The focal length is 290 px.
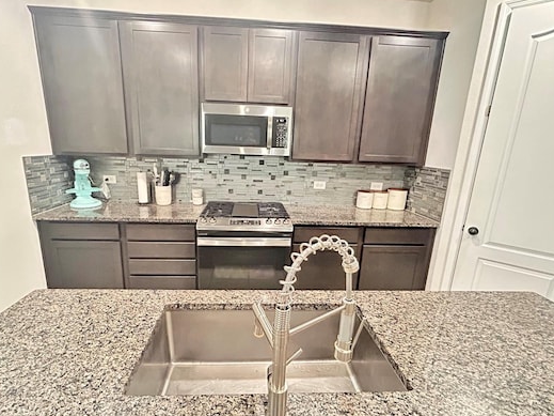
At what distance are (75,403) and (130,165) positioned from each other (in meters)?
2.31

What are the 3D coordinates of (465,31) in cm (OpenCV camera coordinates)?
(135, -127, 221)

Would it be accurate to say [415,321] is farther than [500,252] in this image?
No

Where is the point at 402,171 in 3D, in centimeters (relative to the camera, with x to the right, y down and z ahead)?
(121, -35, 291)

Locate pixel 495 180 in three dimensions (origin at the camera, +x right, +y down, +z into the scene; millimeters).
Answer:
(1413, -178, 1987)

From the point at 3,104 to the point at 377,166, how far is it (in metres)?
2.89

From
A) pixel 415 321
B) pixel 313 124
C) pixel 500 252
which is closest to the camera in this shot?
pixel 415 321

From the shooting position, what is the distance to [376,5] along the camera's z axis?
102 inches

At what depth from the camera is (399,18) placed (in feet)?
8.60

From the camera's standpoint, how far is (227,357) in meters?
1.06

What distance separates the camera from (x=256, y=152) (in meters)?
2.39

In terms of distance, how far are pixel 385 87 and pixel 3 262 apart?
3059mm

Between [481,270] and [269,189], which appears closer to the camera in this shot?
[481,270]

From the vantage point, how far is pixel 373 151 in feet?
8.41

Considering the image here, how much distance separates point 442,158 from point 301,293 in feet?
6.06

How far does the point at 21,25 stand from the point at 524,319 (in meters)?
3.21

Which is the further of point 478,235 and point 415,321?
point 478,235

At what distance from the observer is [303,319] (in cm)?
111

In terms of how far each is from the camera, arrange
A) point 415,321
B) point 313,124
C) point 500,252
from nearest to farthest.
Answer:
point 415,321, point 500,252, point 313,124

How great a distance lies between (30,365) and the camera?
27.7 inches

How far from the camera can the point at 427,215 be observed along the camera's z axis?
2.55 meters

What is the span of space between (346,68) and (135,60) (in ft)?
5.43

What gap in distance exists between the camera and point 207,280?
2.29 meters
